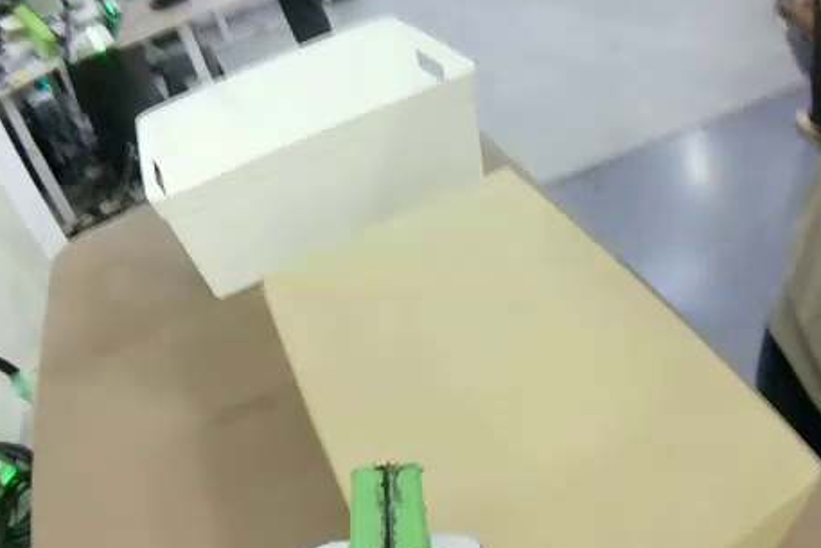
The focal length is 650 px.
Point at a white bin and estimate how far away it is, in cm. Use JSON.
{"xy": [335, 135], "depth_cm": 60.9}
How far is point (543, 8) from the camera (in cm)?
371.1
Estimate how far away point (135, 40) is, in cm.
269.1
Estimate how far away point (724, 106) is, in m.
2.522
